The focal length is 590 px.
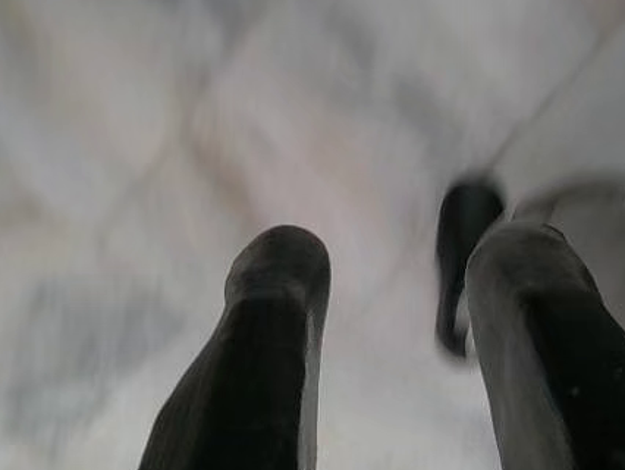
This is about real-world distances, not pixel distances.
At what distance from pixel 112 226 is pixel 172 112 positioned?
5.27 inches

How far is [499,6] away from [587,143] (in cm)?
15.7

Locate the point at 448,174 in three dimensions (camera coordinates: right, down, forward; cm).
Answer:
(13.5, -5.9, 57.6)

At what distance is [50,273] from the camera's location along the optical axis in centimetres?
63.5

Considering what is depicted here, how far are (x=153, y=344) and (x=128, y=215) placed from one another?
0.453 feet

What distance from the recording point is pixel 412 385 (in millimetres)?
602

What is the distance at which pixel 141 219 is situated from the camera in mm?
618

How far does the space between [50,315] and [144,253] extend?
123 millimetres

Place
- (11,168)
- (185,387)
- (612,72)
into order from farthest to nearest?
1. (11,168)
2. (612,72)
3. (185,387)

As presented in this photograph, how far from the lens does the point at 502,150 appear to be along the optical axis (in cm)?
56.7

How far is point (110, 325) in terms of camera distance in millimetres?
635

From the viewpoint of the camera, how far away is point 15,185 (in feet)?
2.06

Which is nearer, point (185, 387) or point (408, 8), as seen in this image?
point (185, 387)

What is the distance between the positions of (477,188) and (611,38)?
190mm

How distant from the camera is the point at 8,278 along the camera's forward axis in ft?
2.10

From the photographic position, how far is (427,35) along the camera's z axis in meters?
0.56

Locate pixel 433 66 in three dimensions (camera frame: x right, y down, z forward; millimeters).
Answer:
(118, -162, 566)

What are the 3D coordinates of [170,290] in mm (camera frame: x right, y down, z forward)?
(-145, 59, 624)

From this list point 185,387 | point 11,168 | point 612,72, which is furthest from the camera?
point 11,168

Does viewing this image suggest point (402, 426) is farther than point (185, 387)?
Yes

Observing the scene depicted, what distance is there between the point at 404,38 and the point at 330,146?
0.12m

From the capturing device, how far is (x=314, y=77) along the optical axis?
1.901 ft
